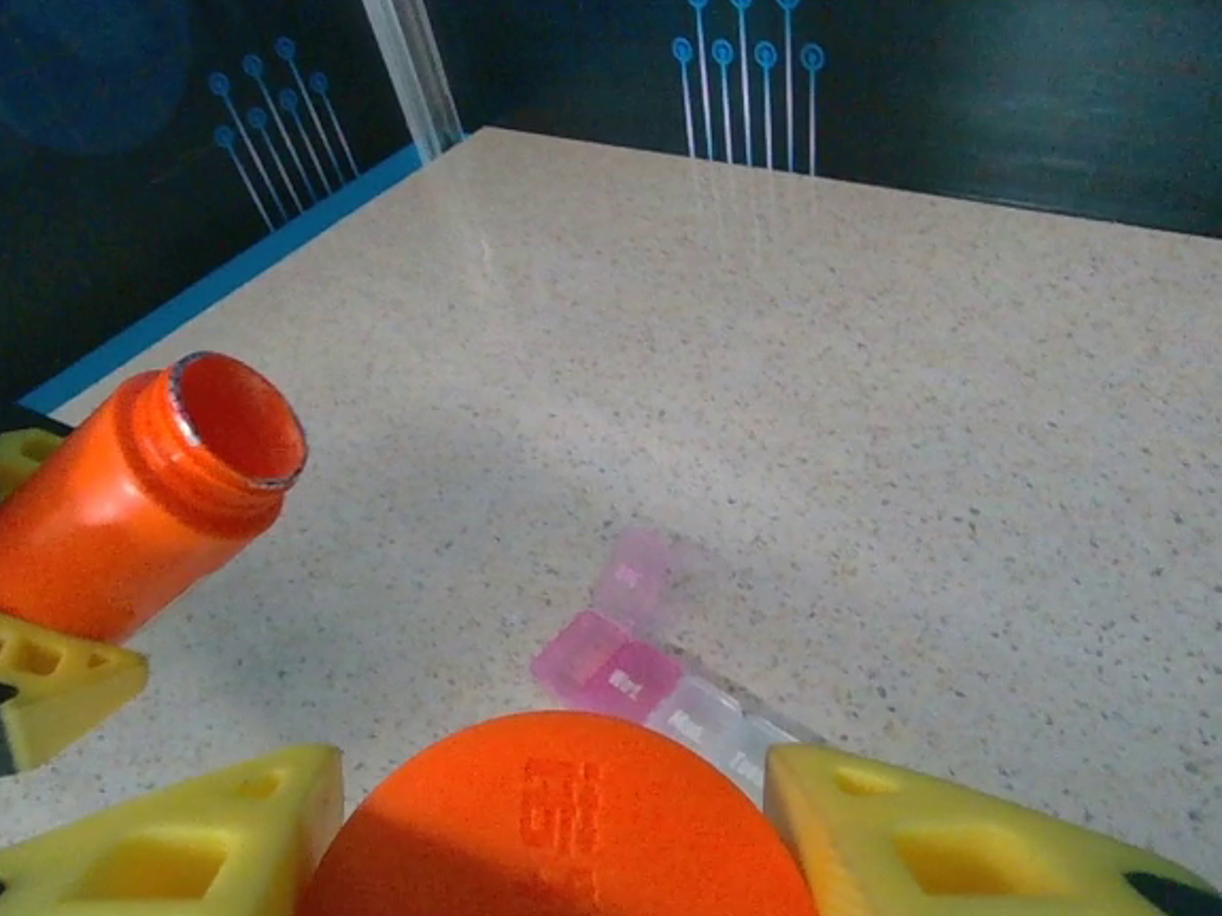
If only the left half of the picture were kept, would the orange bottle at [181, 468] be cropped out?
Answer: no
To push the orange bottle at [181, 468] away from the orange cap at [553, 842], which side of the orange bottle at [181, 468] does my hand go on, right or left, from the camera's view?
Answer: right
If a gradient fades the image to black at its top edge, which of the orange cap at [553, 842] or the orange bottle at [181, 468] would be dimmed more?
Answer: the orange bottle
